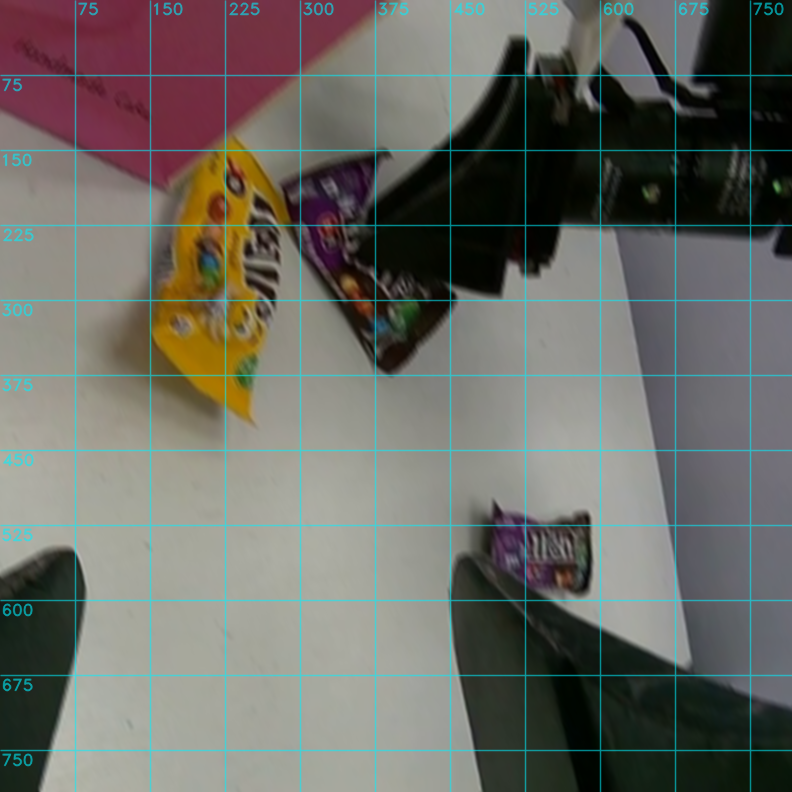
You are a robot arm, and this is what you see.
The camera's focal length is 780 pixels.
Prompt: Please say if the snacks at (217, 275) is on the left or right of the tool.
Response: The answer is left.

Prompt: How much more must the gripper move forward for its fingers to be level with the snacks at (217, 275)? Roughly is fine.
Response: Looks like 20 centimetres.

